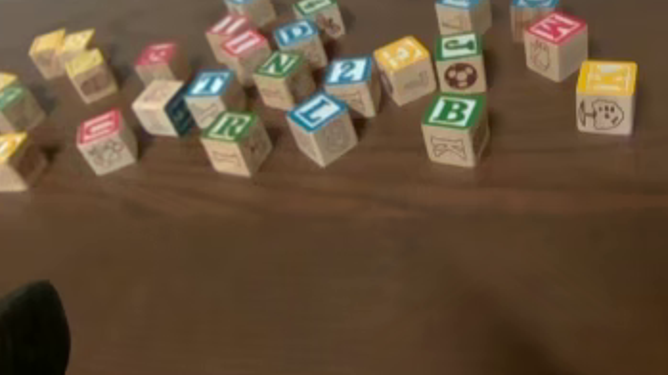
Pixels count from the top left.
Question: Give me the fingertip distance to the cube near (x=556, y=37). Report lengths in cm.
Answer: 33 centimetres

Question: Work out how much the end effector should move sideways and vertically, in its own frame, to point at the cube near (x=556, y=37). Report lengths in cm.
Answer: Right by 12 centimetres, then down by 6 centimetres

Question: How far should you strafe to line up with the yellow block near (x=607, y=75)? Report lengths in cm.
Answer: Right by 14 centimetres

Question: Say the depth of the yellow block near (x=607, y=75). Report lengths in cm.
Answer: 35 centimetres

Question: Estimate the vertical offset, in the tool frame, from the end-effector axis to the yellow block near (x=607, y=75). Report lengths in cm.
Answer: Down by 6 centimetres

